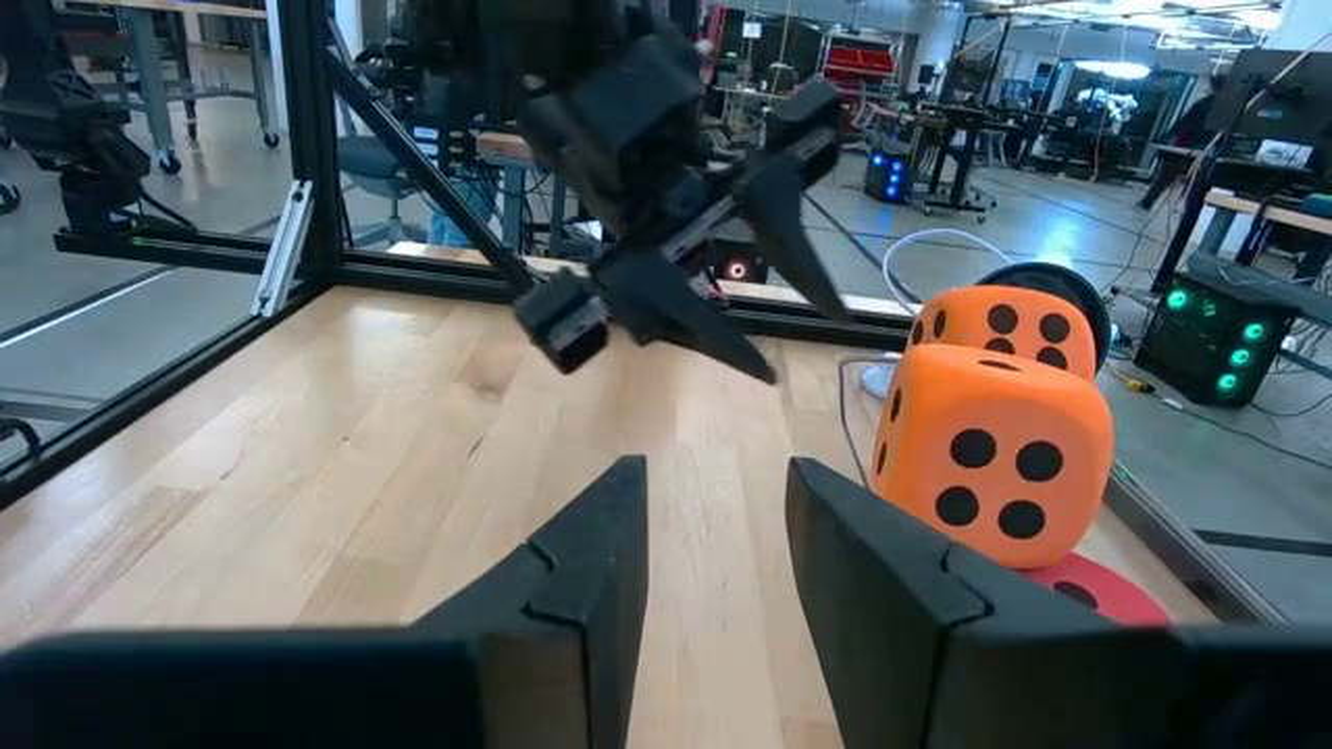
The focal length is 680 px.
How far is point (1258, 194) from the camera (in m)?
3.099
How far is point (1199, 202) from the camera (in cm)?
329.4
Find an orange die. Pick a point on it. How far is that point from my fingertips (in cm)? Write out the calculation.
Where the fingertips would meet: at (727, 487), depth: about 10.9 cm
Orange die: at (995, 319), depth: about 34.8 cm
Forward = object depth - fingertip depth = 34.8 - 10.9 = 23.9 cm
Right of the fingertips: about 16.3 cm
Down from the fingertips: about -4.6 cm
Straight-line distance = sqrt(forward^2 + right^2 + down^2) = sqrt(23.9^2 + 16.3^2 + (-4.6)^2) = 29.3 cm
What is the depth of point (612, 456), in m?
0.489
